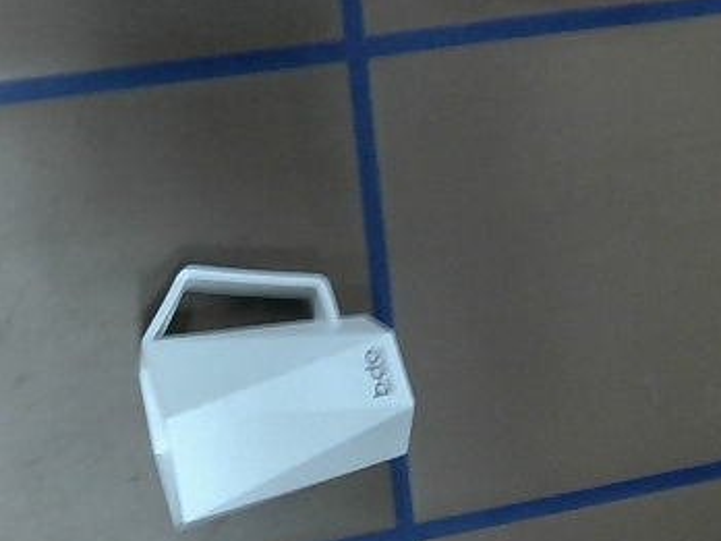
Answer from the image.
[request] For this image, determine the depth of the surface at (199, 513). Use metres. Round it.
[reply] ~0.37 m
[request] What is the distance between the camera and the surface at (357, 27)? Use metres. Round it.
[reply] ~0.44 m
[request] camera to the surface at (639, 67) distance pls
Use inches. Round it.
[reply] ~19 in
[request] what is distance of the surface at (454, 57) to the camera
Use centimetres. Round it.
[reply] ~46 cm
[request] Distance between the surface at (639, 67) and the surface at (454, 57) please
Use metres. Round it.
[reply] ~0.10 m
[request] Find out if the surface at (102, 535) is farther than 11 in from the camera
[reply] yes
